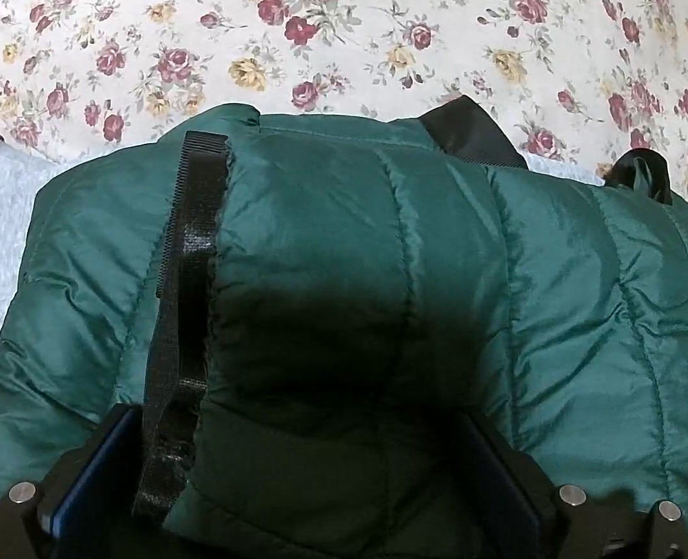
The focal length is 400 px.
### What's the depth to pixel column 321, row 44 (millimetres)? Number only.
233

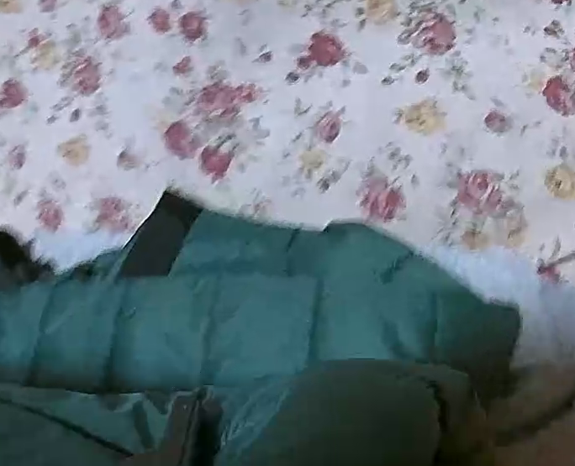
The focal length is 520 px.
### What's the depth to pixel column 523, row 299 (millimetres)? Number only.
271

